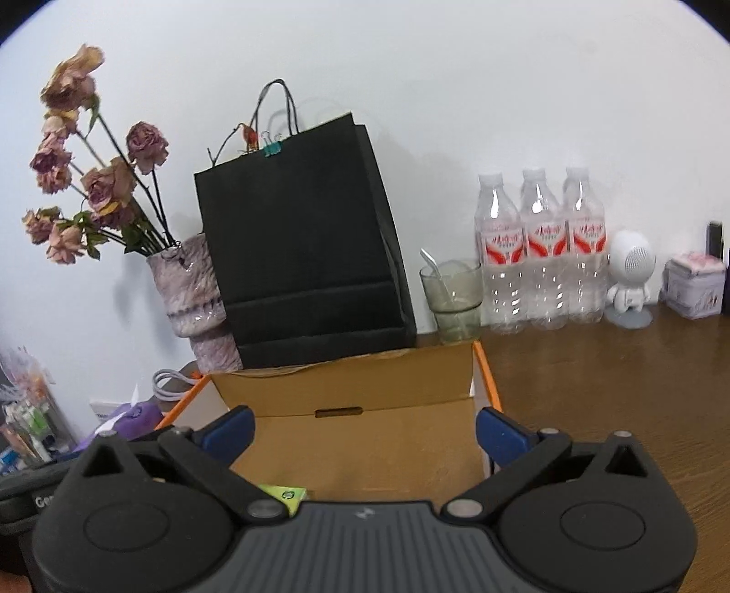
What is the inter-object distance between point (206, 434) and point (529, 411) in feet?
1.01

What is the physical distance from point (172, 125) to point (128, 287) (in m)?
0.40

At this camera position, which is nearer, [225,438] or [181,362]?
[225,438]

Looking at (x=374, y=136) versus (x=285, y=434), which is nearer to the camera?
(x=285, y=434)

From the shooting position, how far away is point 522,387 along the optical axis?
0.35 meters

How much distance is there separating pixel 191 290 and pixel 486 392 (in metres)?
0.43

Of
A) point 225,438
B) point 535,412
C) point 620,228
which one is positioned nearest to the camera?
point 225,438

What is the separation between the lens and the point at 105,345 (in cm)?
78.2

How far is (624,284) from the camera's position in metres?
0.39

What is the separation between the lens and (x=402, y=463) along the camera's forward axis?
294 millimetres

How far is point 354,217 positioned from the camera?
37.1cm

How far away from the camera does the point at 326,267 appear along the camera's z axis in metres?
0.41

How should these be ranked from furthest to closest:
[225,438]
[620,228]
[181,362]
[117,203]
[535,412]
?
[181,362] > [620,228] > [117,203] > [535,412] > [225,438]

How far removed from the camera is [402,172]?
443 millimetres

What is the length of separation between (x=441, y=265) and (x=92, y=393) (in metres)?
1.25

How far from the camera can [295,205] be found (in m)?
0.39

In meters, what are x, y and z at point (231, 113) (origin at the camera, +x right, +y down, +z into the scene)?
(-0.222, -0.352, 0.442)

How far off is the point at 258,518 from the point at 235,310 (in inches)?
17.62

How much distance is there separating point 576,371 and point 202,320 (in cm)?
52.5

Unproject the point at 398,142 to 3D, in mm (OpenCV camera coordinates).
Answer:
(44, -262, 423)

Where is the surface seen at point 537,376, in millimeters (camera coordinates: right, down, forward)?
(197, 55, 356)

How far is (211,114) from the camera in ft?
1.46

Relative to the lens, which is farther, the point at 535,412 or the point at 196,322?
the point at 196,322
